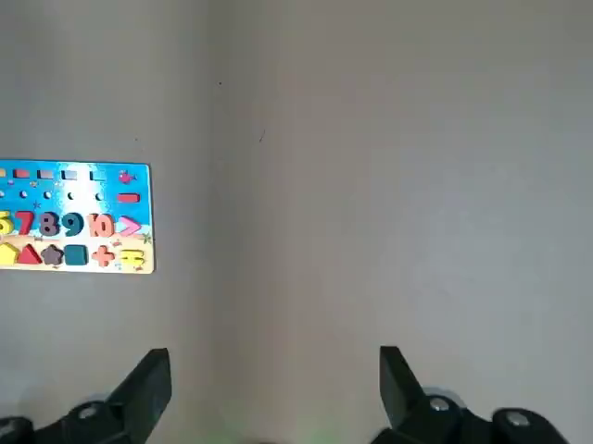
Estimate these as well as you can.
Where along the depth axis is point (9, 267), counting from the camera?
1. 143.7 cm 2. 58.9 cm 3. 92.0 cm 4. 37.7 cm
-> 2. 58.9 cm
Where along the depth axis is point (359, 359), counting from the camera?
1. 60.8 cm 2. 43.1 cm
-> 1. 60.8 cm
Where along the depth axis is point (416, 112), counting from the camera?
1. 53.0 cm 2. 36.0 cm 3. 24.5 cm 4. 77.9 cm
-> 1. 53.0 cm
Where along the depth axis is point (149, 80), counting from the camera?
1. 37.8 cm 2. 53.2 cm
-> 2. 53.2 cm
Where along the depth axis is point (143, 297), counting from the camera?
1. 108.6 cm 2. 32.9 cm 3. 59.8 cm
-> 3. 59.8 cm
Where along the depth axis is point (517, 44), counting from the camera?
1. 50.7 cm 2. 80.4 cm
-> 1. 50.7 cm
